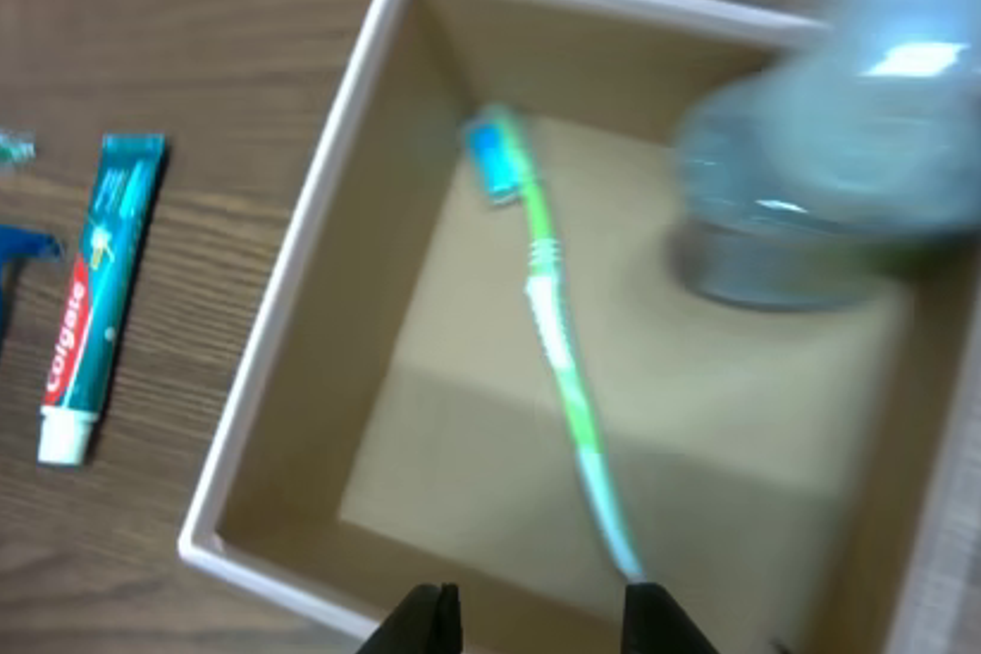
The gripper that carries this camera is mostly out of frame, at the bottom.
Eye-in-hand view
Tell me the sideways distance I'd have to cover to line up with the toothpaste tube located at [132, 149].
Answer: Left: 17.7 cm
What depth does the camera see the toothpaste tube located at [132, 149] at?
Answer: Approximately 34.3 cm
